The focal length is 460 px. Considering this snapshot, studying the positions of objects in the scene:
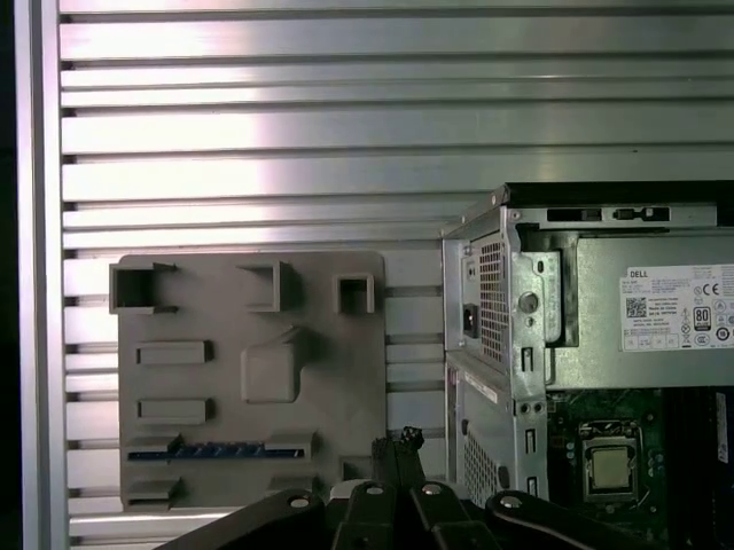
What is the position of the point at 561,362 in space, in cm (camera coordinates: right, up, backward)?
(9.7, -4.1, -22.5)

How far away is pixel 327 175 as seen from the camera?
0.382 m

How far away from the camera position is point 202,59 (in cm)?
38.2

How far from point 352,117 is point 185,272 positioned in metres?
0.190

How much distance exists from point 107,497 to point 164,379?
112 millimetres

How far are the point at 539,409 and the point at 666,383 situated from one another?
0.239ft

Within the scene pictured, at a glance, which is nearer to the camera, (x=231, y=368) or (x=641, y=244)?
(x=641, y=244)

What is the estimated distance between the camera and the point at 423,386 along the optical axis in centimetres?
38.3

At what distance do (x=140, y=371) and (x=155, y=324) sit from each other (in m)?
0.040

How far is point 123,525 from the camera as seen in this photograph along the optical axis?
0.373 m

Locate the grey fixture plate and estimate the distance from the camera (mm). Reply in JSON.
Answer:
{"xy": [207, 292], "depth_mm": 372}

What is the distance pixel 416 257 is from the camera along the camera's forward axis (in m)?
0.383

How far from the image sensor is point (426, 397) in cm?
38.1

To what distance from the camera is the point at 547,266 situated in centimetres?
21.3

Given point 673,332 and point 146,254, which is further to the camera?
point 146,254

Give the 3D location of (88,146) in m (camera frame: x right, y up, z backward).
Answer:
(-0.234, 0.114, -0.380)

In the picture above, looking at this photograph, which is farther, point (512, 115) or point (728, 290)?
point (512, 115)

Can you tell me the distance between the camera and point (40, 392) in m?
0.377
